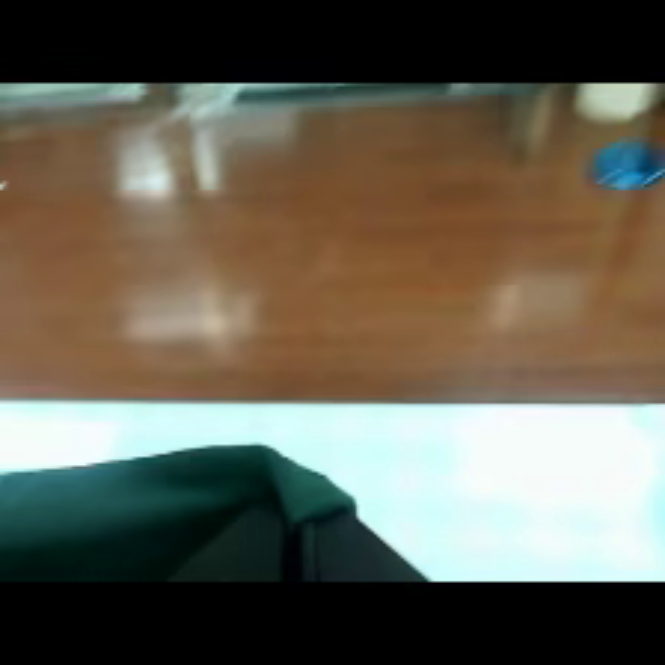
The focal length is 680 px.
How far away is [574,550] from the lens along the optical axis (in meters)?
0.728

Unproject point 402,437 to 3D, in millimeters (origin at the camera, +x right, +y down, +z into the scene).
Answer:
(142, 85, 848)

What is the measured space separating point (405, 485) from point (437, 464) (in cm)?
4.9

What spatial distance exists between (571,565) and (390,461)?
8.90 inches

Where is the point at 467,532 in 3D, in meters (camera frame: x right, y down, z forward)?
(0.198, 0.181, 0.752)

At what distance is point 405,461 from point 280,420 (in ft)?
0.561

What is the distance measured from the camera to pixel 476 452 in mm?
822

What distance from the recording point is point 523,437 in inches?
32.60

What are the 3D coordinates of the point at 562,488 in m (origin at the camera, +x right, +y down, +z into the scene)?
(0.312, 0.136, 0.778)

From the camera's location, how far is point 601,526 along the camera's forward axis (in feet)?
2.437

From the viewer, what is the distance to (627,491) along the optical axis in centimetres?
76.8

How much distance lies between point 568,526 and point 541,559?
52 mm

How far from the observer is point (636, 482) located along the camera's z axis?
2.540 feet

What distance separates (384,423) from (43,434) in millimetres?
452

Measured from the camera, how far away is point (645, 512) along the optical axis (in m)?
0.748

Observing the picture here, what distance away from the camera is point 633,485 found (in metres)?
0.773

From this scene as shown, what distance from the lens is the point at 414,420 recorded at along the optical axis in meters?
0.863

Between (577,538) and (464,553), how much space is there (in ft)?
0.402
